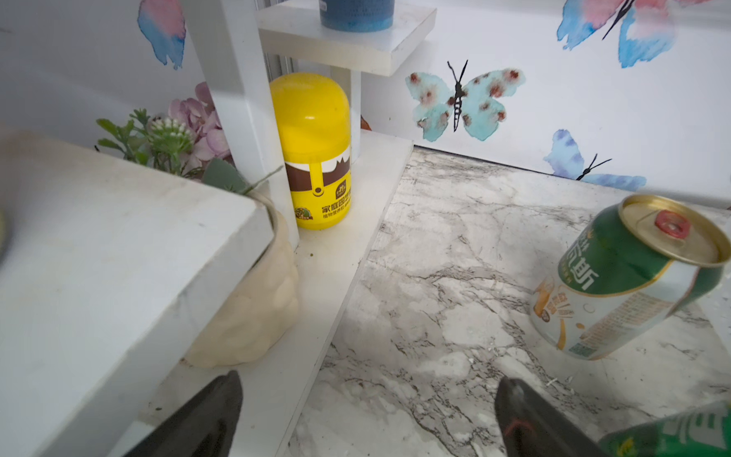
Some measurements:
- How far off is pixel column 300, row 415 from pixel column 388, row 280?
Options: 124 mm | 183 mm
- 124 mm
- depth of pixel column 567, row 407
Options: 199 mm | 365 mm
- 199 mm
- What distance is there between pixel column 396, row 298 and pixel column 109, row 8?
Options: 563 mm | 333 mm
- 333 mm
- Pixel column 109, row 8: less than 600 mm from camera?
Options: No | Yes
- Yes
- Distance of pixel column 592, row 37 relative to pixel column 125, row 183?
Options: 50 mm | 441 mm | 104 mm | 214 mm
- 441 mm
- camera to pixel column 125, row 183 longer than camera to pixel column 592, row 37?
Options: Yes | No
- No
- Determine whether pixel column 300, row 415 or pixel column 396, row 298 is closer to the camera.
Options: pixel column 300, row 415 | pixel column 396, row 298
- pixel column 300, row 415
